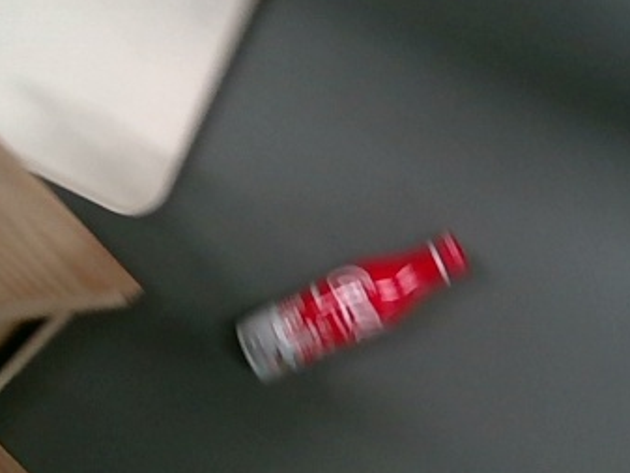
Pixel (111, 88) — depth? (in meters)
0.634 meters
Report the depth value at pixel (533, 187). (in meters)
0.567 meters
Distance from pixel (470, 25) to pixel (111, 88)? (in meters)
0.303 meters
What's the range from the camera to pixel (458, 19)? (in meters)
0.575 meters
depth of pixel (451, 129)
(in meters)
0.579 meters
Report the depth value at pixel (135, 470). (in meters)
0.643 meters
